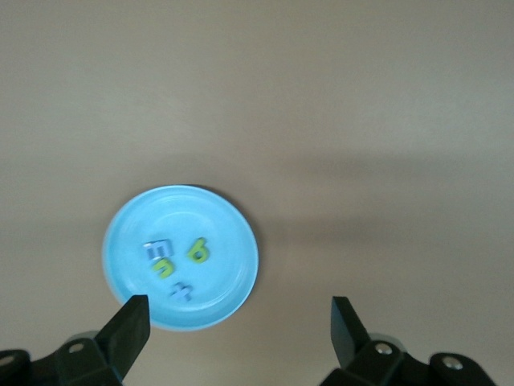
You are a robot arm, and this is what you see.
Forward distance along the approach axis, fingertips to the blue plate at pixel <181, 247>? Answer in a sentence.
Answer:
The remaining forward travel before the fingers are even with the blue plate at pixel <181, 247> is 256 mm.
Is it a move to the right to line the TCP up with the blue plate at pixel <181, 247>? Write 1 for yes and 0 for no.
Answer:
0
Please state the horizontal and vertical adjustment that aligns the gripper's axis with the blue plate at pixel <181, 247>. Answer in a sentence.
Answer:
The in-plane displacement from the gripper axis to the blue plate at pixel <181, 247> amounts to 97 mm to the left and 29 mm down.
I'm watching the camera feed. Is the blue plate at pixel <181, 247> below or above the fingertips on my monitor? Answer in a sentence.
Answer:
The blue plate at pixel <181, 247> appears above the fingertips in the image.
